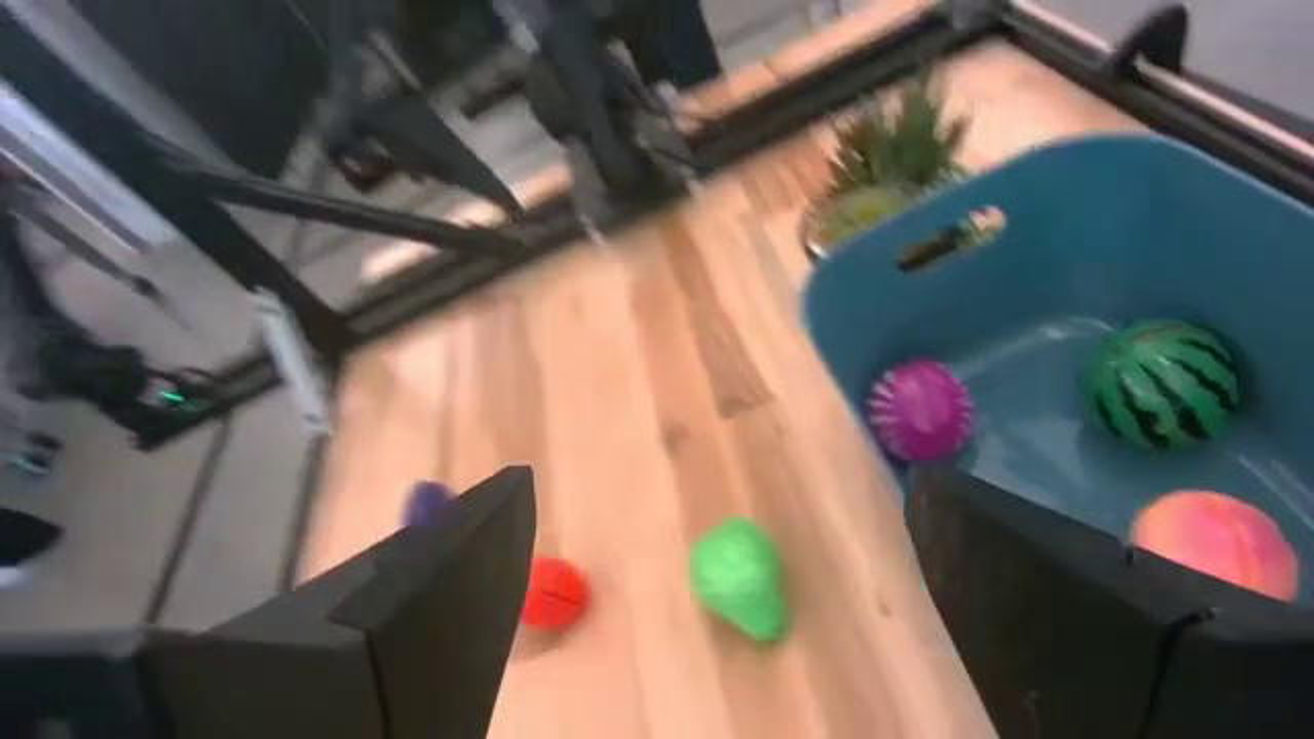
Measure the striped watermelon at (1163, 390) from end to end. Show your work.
Physical span ≈ 6.0 cm
Opposite edges: (1163, 321), (1163, 448)
Span in the image = 448 - 321 = 127 px
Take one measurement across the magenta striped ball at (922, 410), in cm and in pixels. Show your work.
Physical span ≈ 5.2 cm
Opposite edges: (875, 434), (965, 389)
Span in the image = sqrt((965 - 875)^2 + (434 - 389)^2) = 101 px
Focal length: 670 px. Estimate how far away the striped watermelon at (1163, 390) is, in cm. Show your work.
Distance from the camera = focal length * physical span / span in the image = 670 * 6.0 / 127 = 31.7 cm
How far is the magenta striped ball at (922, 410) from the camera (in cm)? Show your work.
Distance from the camera = focal length * physical span / span in the image = 670 * 5.2 / 101 = 34.5 cm
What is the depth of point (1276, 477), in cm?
29.9
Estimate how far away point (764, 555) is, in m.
0.340
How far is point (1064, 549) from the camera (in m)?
0.073
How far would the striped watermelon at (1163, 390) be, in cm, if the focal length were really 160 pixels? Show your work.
Distance from the camera = focal length * physical span / span in the image = 160 * 6.0 / 127 = 7.6 cm
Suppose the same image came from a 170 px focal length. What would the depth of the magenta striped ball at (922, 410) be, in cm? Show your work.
Distance from the camera = focal length * physical span / span in the image = 170 * 5.2 / 101 = 8.8 cm
